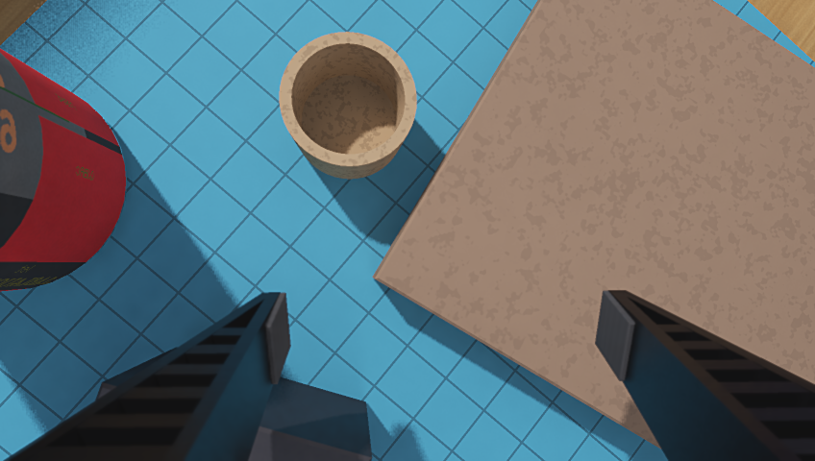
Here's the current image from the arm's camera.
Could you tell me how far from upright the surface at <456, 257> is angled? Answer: 90°
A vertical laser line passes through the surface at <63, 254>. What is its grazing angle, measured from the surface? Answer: 0°
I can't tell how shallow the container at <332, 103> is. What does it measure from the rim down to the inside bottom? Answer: 23 mm
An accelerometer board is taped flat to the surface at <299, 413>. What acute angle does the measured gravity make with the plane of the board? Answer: 0°
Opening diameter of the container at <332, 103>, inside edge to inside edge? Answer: 33 mm
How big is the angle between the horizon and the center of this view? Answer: 83°
